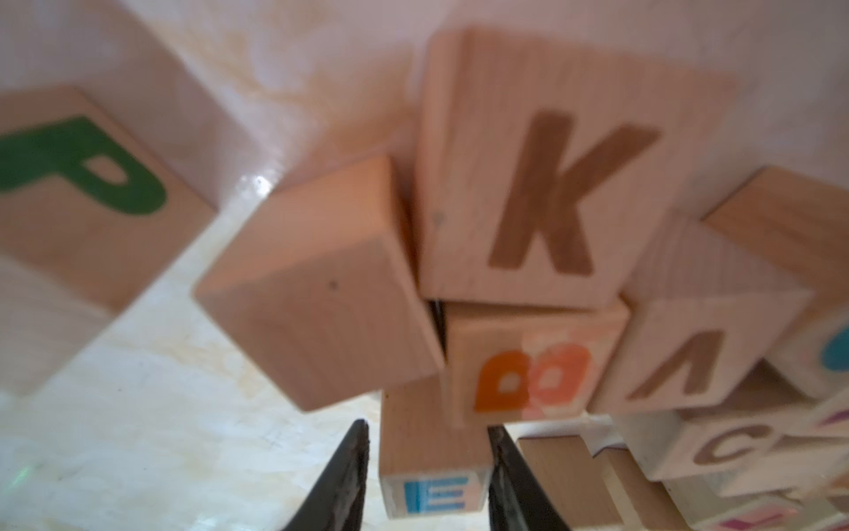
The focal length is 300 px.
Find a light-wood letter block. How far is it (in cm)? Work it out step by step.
Pixel: (307, 290)
Edge pixels: (215, 320), (409, 264)
Apparent size = sqrt((409 - 215)^2 + (320 - 264)^2) = 202 px
True size ≈ 2.8 cm
Distance from the camera = focal length * true size / apparent size = 300 * 2.8 / 202 = 4.2 cm
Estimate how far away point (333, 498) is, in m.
0.063
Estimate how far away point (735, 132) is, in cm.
6.2
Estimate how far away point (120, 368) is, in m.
0.087
